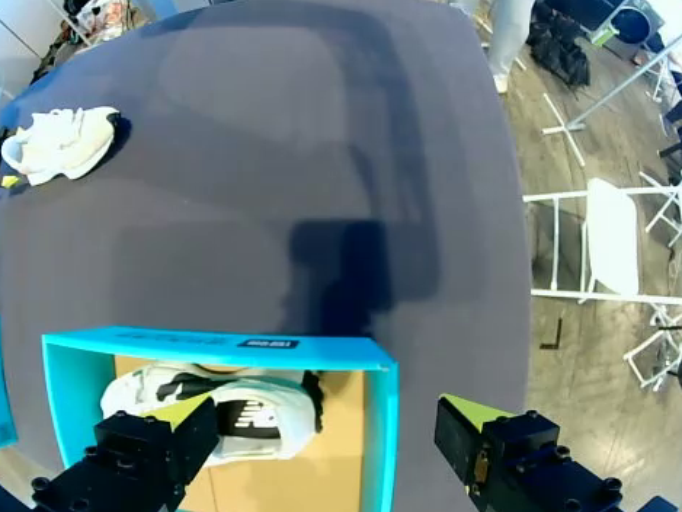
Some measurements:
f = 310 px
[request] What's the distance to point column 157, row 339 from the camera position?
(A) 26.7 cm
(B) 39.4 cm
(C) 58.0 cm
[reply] A
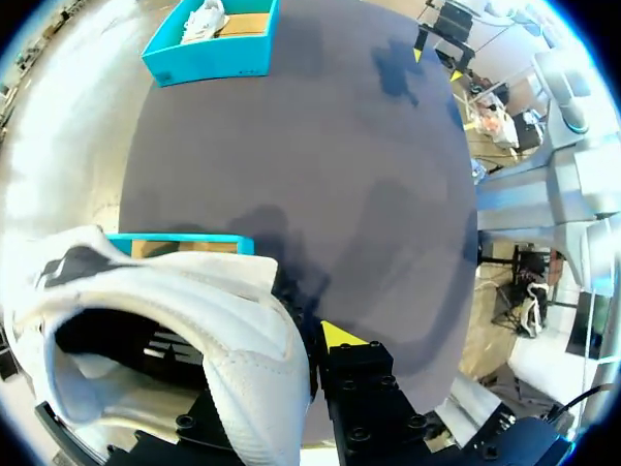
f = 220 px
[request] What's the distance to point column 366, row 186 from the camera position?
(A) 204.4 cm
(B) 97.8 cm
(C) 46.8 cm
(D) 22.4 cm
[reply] C
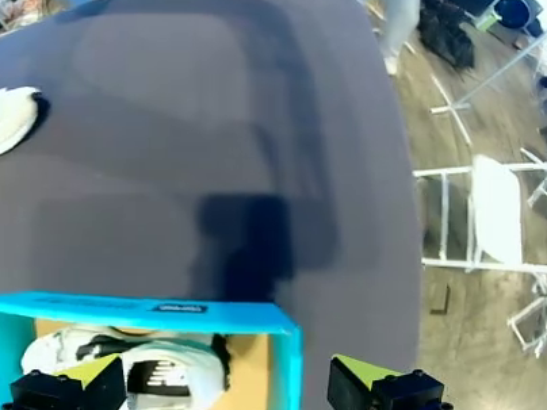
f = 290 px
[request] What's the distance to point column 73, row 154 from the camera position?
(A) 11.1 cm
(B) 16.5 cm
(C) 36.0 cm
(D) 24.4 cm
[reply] C
